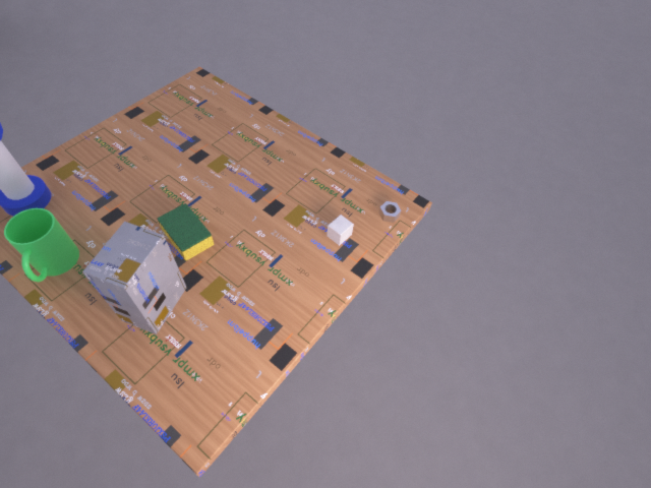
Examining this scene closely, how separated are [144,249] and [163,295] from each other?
0.358ft

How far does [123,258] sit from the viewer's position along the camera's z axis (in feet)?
2.048

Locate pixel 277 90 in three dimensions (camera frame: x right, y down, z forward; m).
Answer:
(-0.299, -0.946, 2.639)

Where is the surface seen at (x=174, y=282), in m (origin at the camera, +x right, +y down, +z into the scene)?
(-0.260, 0.066, 0.735)

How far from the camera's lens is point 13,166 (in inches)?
31.36

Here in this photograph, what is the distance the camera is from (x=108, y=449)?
57.81 inches

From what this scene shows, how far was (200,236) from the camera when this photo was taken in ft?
2.659

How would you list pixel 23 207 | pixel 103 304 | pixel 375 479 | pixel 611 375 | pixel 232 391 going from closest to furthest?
pixel 232 391 → pixel 103 304 → pixel 23 207 → pixel 375 479 → pixel 611 375

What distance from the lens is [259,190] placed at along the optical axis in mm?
933

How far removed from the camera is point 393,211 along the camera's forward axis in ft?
3.012

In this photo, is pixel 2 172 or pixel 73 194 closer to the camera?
pixel 2 172

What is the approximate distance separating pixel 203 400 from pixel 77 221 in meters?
0.462

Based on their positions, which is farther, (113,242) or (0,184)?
(0,184)

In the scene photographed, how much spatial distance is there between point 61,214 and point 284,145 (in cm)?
49.4

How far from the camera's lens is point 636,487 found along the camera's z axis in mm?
1492

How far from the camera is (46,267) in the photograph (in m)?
0.764

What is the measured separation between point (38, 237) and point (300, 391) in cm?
109.3

